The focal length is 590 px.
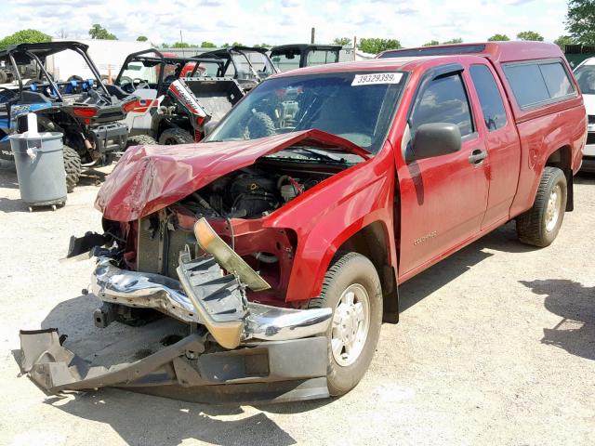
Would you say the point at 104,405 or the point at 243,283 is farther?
the point at 104,405

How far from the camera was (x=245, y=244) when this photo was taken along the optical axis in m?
3.22

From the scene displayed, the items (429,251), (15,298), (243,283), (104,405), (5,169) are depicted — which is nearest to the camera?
(243,283)

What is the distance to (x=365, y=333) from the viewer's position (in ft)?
12.1

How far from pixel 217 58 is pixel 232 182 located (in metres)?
10.3

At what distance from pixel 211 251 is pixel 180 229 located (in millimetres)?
629

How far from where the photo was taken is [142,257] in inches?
142

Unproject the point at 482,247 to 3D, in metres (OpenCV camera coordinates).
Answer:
(2.01, 0.27, 6.44)

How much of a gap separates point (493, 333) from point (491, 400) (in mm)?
949

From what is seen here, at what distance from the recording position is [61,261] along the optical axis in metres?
4.00

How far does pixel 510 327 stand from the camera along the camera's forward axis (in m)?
4.45

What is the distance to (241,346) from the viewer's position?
3.04 metres

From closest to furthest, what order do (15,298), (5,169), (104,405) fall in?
(104,405), (15,298), (5,169)

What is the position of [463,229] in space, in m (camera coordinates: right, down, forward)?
(1.31, 0.05, 4.68)

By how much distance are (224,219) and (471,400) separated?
1.81 m

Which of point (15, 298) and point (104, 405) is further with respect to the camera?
point (15, 298)

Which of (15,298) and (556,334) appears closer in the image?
(556,334)

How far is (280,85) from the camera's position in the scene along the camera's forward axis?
16.0ft

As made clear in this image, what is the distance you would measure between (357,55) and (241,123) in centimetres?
2821

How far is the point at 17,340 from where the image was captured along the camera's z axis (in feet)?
14.5

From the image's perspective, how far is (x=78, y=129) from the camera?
32.8ft

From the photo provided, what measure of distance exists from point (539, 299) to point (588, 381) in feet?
4.41

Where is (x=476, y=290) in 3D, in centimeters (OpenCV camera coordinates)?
(157, 59, 520)
